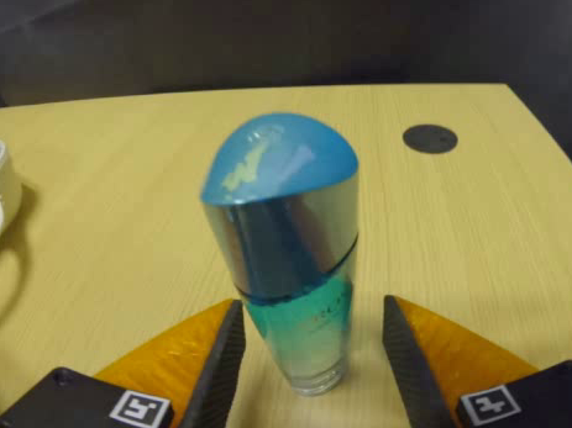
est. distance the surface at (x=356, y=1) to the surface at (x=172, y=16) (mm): 295
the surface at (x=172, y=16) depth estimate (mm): 559
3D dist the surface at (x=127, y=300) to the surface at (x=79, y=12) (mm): 618
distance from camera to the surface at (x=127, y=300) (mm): 284
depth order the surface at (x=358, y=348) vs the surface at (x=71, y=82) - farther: surface at (x=71, y=82)
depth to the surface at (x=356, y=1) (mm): 493
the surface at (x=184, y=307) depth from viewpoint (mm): 274
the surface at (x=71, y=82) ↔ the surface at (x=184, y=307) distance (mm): 683
